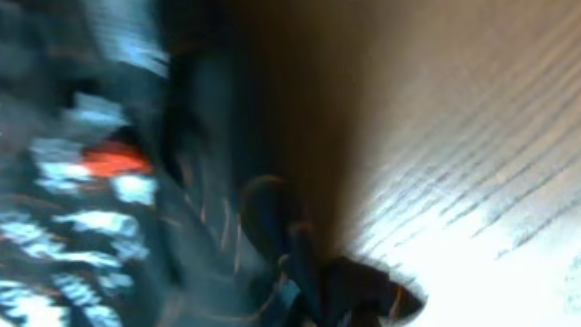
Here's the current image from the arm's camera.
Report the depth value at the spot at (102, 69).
About 21.8 cm.

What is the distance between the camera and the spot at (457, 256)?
About 21.0 cm.

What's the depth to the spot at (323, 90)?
About 20.5 cm.

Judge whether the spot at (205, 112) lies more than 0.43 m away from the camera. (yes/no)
No.

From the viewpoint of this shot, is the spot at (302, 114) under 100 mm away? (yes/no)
No.

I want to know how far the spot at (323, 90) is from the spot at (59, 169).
About 12.3 cm.

